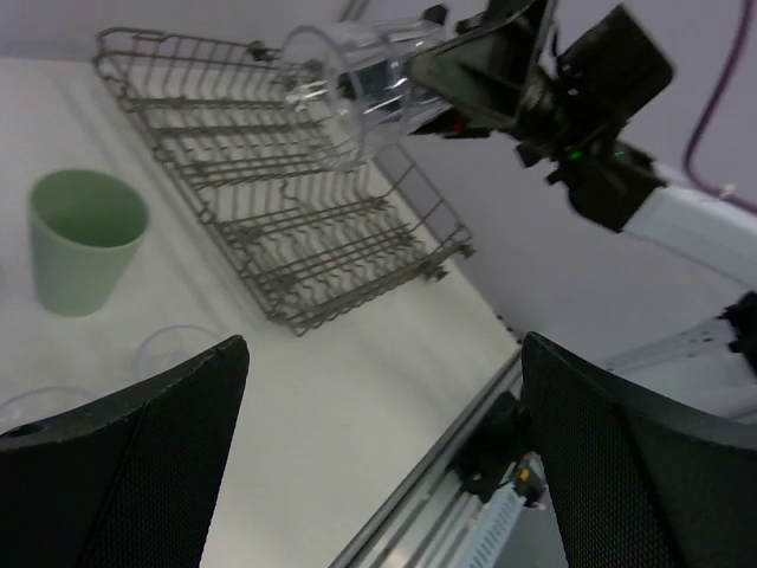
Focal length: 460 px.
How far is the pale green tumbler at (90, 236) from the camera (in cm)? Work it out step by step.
Physical size ≈ 13.3 cm
Edge pixels: (85, 170), (96, 310)
Size in the image = √((96 - 85)² + (310 - 170)²) = 140 px
Distance = focal length · physical size / size in the image = 460 · 13.3 / 140 = 43.7 cm
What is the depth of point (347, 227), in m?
0.754
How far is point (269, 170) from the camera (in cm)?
72.1
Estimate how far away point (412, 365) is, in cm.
67.1
